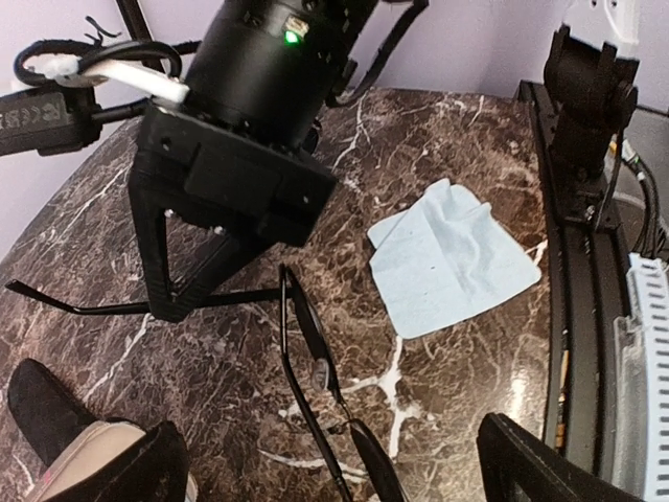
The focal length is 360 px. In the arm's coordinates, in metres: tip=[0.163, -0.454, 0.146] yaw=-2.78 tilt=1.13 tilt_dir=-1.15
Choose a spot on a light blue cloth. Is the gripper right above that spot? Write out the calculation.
Light blue cloth: at (446, 264)
Going straight down, the gripper lands at: (362, 477)
Error right in the image ≈ 0.078 m
Error up in the image ≈ 0.155 m
Image right, in the arm's axes = (cos(yaw), sin(yaw)) = (cos(-2.78), sin(-2.78)) = (-0.935, -0.354)
Image up, in the arm's axes = (-sin(yaw), cos(yaw)) = (0.354, -0.935)
Move = error right * image right + error up * image up = 0.078 * (-0.935, -0.354) + 0.155 * (0.354, -0.935) = (-0.018, -0.173) m
Target = tip + move = (0.163, -0.454) + (-0.018, -0.173) = (0.145, -0.627) m
Length of the move = sqrt((-0.018)^2 + (-0.173)^2) = 0.174 m
Lined up (within 0.02 m)? 0.174 >= 0.02, so no
